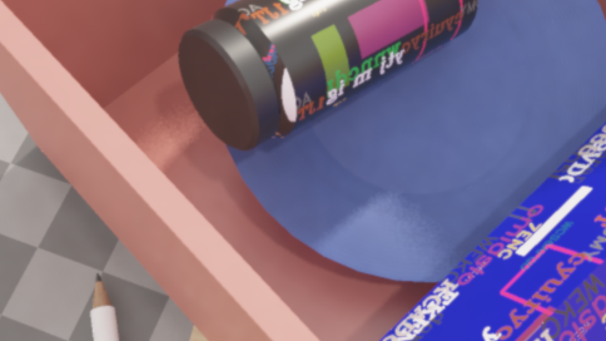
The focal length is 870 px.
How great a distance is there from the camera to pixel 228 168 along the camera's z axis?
0.496 m

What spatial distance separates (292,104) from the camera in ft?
1.198

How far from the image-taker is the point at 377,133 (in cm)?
45.0

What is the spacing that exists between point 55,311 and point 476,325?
0.237m

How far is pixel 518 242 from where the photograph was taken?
0.372 meters

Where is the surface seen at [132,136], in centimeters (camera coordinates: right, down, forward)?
(-10.0, -2.0, 50.8)

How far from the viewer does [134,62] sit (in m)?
0.506

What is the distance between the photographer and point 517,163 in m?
0.449

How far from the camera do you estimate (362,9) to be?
0.377 meters

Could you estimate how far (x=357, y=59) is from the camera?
1.240 ft

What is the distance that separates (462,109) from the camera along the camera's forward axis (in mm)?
456

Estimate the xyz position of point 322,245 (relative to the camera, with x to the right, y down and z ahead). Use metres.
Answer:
(0.010, 0.036, 0.426)

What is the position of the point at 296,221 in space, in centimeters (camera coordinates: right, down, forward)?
(-0.3, 2.5, 42.8)
